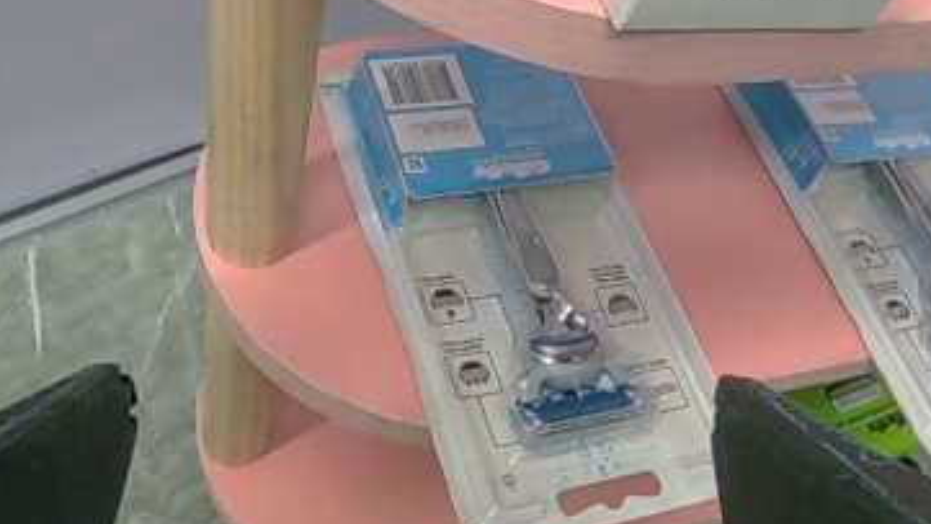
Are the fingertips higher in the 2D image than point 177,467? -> Yes
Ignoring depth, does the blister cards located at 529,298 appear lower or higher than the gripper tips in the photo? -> Higher
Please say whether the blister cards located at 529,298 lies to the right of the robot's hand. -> Yes
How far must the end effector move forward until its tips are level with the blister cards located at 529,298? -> 0.126 meters
